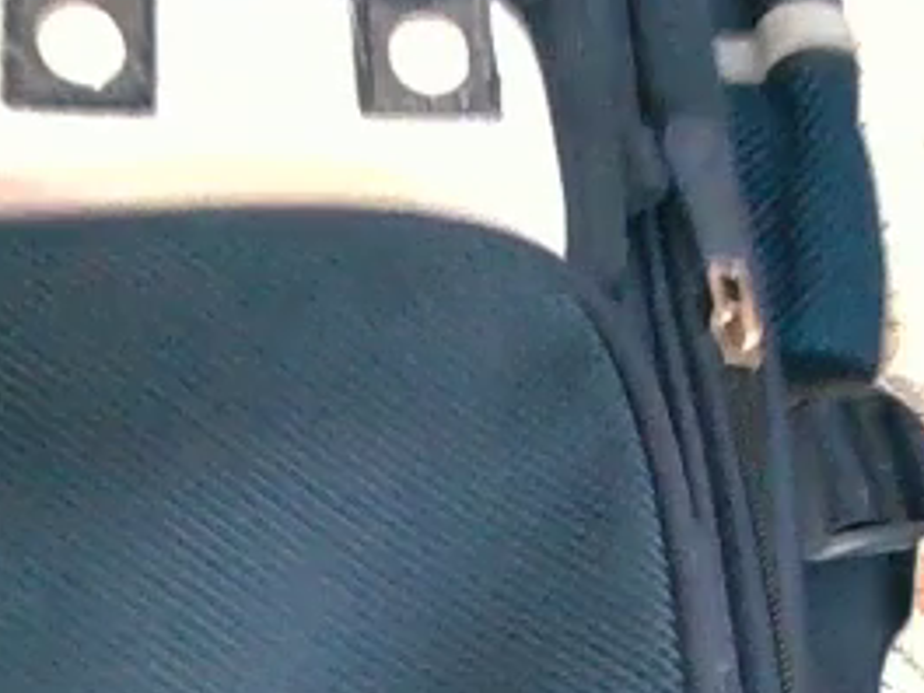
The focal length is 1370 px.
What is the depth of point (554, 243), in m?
0.235
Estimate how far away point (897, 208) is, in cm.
35.3
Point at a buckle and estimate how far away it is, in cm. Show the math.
Position in the image: (862, 449)
Edges: (866, 381), (879, 556)
Size in pixels = sqrt((879 - 866)**2 + (556 - 381)**2) = 175 px
Actual size ~ 3.4 cm
Depth = focal length * actual size / size in pixels = 1370 * 3.4 / 175 = 26.6 cm
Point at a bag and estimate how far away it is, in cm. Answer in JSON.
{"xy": [288, 484], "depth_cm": 19.2}
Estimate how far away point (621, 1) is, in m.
0.262
